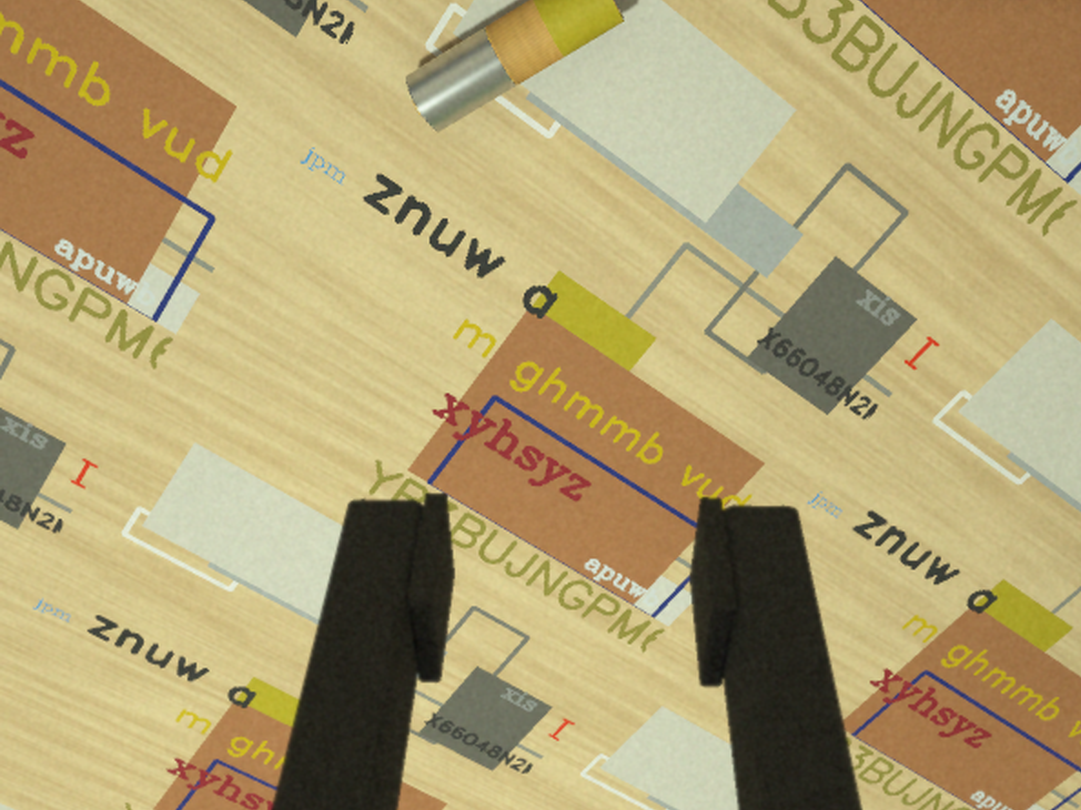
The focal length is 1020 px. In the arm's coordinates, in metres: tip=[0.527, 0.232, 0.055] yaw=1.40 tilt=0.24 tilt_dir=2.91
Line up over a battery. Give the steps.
Battery: at (506, 55)
Where the gripper would land: (569, 193)
Gap right in the image ≈ -0.014 m
Gap up in the image ≈ 0.034 m
Image right, in the arm's axes = (cos(yaw), sin(yaw)) = (cos(1.40), sin(1.40)) = (0.170, 0.985)
Image up, in the arm's axes = (-sin(yaw), cos(yaw)) = (-0.985, 0.170)
Move = gap right × image right + gap up × image up = -0.014 × (0.170, 0.985) + 0.034 × (-0.985, 0.170) = (-0.036, -0.008) m
New position = tip + move = (0.527, 0.232) + (-0.036, -0.008) = (0.491, 0.224) m
Length of the move = √((-0.036)² + (-0.008)²) = 0.037 m
Lined up already (within 0.02 m)? 0.037 ≥ 0.02, so no
